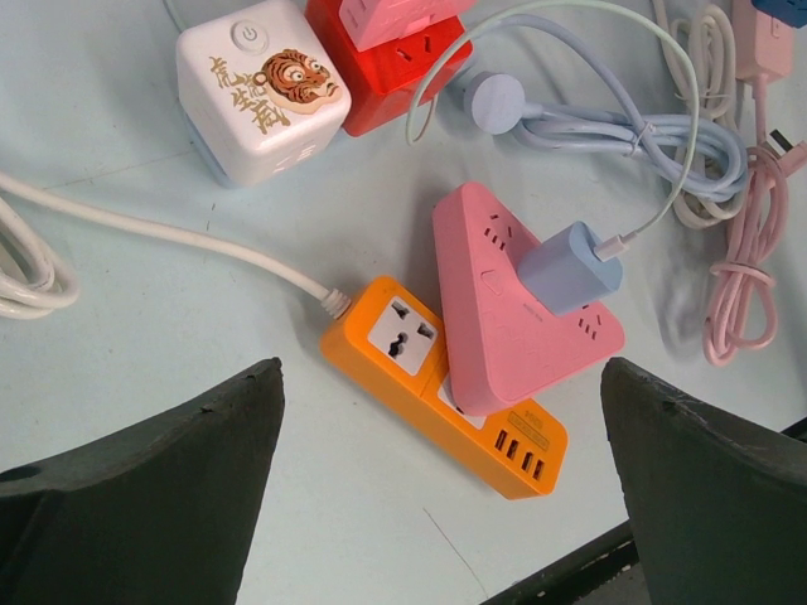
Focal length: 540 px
[request] The light-blue plug would end up on which side, right or left, if the picture were turned through 360°?
[reply] Right.
[request] To move the view from the orange socket block at (390, 356) over to the light-blue plug, should the camera pan right or left?
[reply] Right.
[request] If a cursor moved straight across the picture from right to left, would it pass the orange socket block at (390, 356) before the pink triangular power strip?
[reply] No.
